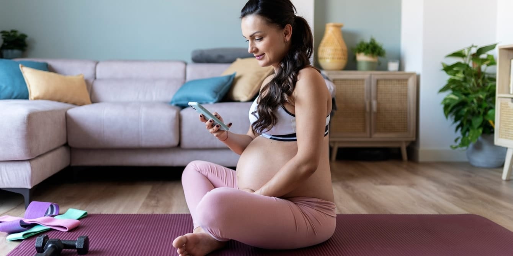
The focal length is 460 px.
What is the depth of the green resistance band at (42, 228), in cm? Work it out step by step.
Edges: (6, 239), (86, 210)
True size ≈ 32.4 cm
Size in pixels = √((86 − 6)² + (239 − 210)²) = 85 px
Distance from the camera = focal length × true size / size in pixels = 460 × 32.4 / 85 = 175.3 cm
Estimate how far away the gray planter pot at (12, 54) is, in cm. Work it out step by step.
Edges: (1, 54), (23, 54)
True size ≈ 18.0 cm
Size in pixels = 23 − 1 = 22 px
Distance from the camera = focal length × true size / size in pixels = 460 × 18.0 / 22 = 376.4 cm
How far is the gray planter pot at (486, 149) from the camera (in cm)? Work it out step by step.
Edges: (465, 150), (506, 150)
True size ≈ 30.7 cm
Size in pixels = 506 − 465 = 41 px
Distance from the camera = focal length × true size / size in pixels = 460 × 30.7 / 41 = 344.4 cm
